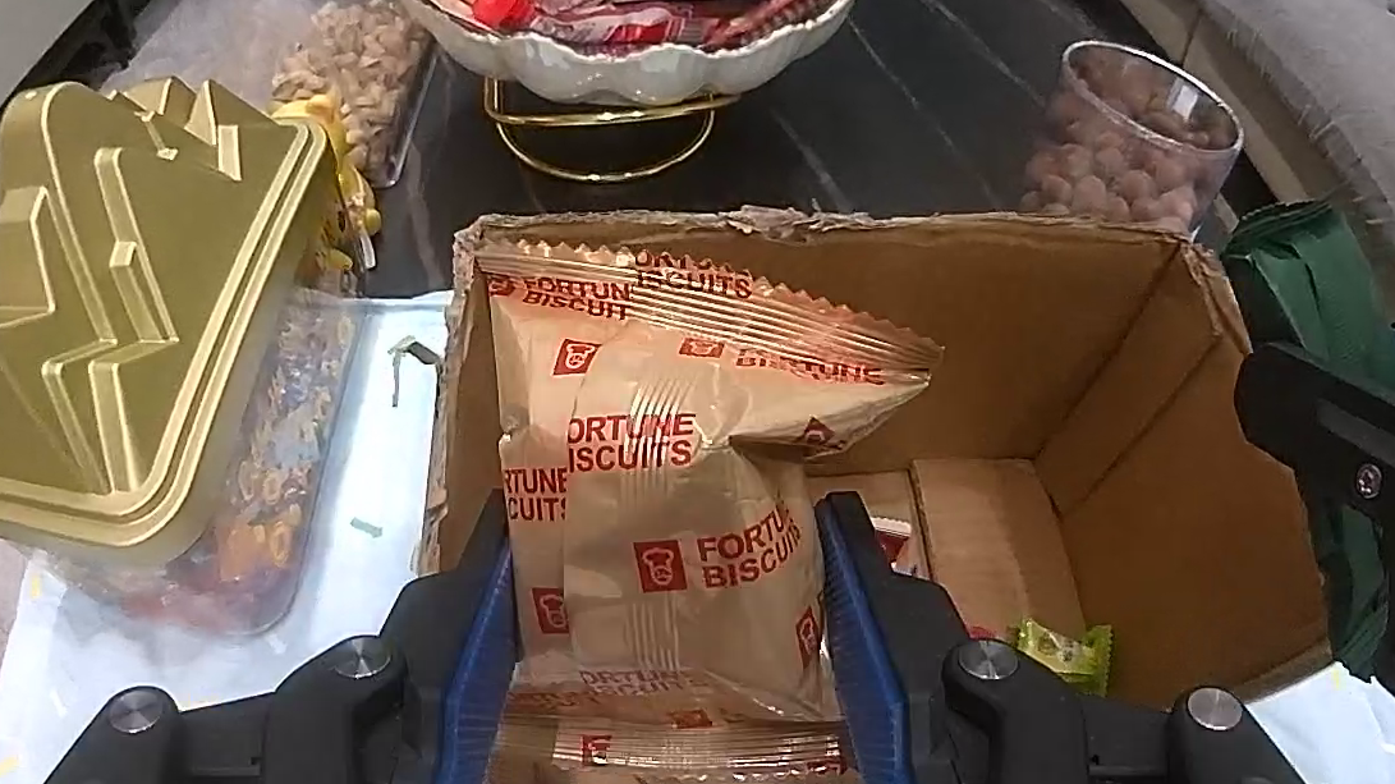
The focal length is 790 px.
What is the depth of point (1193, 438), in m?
0.22
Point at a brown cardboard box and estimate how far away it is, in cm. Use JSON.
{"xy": [1082, 472], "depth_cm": 29.0}
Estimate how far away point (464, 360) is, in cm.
18.7
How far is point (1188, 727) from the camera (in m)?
0.06
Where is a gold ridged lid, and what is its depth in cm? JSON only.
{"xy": [159, 212], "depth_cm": 22.7}
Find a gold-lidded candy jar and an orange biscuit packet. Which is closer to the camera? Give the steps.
Gold-lidded candy jar: at (1139, 143), depth ≈ 28.3 cm
Orange biscuit packet: at (670, 392), depth ≈ 9.6 cm
Comparison: 9.6 < 28.3
Closer: orange biscuit packet
